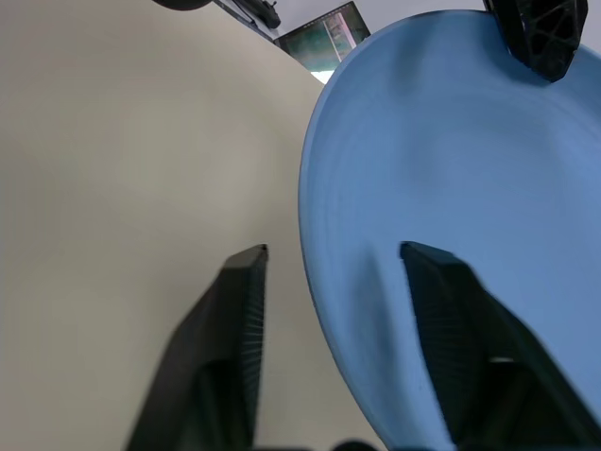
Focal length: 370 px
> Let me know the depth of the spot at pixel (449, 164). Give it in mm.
roughly 151 millimeters
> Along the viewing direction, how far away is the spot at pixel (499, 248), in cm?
roughly 15 centimeters
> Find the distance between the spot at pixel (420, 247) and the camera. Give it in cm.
roughly 10 centimeters
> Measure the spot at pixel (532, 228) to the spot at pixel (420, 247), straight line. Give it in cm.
roughly 9 centimeters
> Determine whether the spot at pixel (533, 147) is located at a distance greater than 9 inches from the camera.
no
